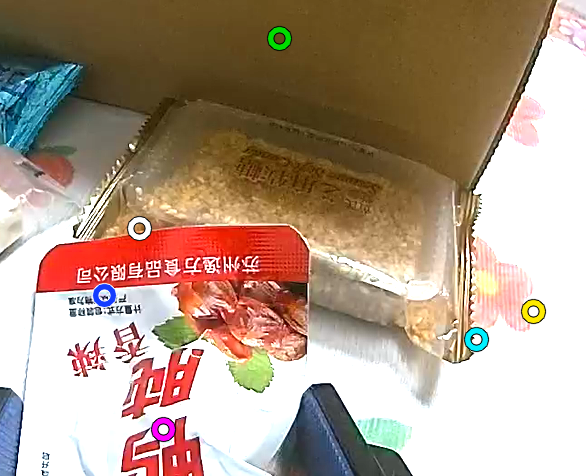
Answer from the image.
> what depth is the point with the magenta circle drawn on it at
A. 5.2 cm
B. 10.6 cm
B
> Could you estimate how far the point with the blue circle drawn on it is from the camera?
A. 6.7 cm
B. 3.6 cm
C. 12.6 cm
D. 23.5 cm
C
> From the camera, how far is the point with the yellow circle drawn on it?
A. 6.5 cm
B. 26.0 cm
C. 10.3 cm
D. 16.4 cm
D
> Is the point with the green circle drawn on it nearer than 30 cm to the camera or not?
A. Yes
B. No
A
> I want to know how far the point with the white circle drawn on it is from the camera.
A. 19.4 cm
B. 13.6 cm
B
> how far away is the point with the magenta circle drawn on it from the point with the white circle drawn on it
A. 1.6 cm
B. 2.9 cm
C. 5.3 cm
C
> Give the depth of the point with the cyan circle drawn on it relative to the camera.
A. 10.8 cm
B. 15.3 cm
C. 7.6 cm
B
